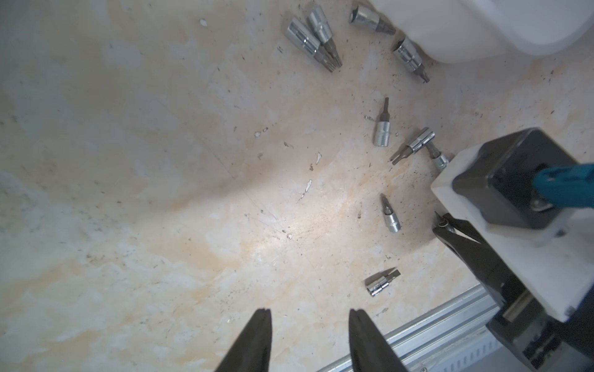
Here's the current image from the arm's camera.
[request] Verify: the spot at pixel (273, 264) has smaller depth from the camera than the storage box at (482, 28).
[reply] no
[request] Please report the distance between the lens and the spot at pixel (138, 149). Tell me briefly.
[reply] Looks like 131 mm.
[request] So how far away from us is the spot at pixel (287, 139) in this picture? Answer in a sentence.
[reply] I'd estimate 152 mm.
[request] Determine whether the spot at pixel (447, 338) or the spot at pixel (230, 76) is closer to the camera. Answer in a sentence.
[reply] Pretty sure it's the spot at pixel (230, 76).
